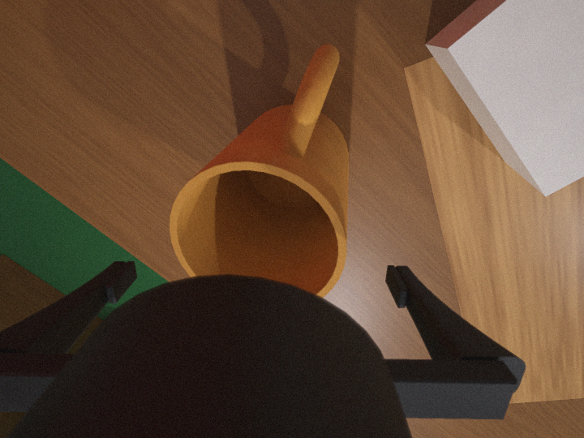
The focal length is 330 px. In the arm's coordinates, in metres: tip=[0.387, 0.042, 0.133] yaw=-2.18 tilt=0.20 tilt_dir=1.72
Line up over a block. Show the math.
Block: pixel (522, 82)
Going straight down, the gripper lands at: (302, 160)
Gap right in the image ≈ 0.092 m
Gap up in the image ≈ 0.054 m
Image right, in the arm's axes = (cos(yaw), sin(yaw)) = (cos(-2.18), sin(-2.18)) = (-0.572, -0.820)
Image up, in the arm's axes = (-sin(yaw), cos(yaw)) = (0.820, -0.572)
Move = gap right × image right + gap up × image up = 0.092 × (-0.572, -0.820) + 0.054 × (0.820, -0.572) = (-0.008, -0.106) m
New position = tip + move = (0.387, 0.042) + (-0.008, -0.106) = (0.379, -0.064) m
Length of the move = √((-0.008)² + (-0.106)²) = 0.106 m
Already lined up (within 0.02 m)? 0.106 ≥ 0.02, so no
